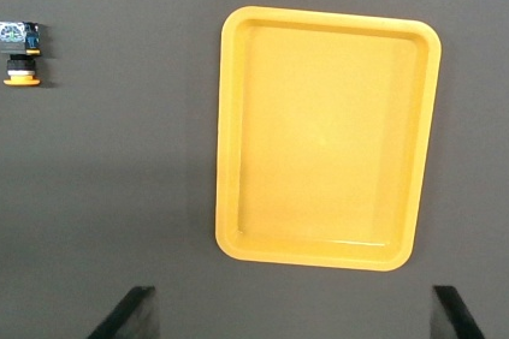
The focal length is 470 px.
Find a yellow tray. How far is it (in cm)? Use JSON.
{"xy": [327, 94], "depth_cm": 60.5}
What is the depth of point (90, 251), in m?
0.667
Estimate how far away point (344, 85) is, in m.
0.603
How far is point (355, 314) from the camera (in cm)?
68.8
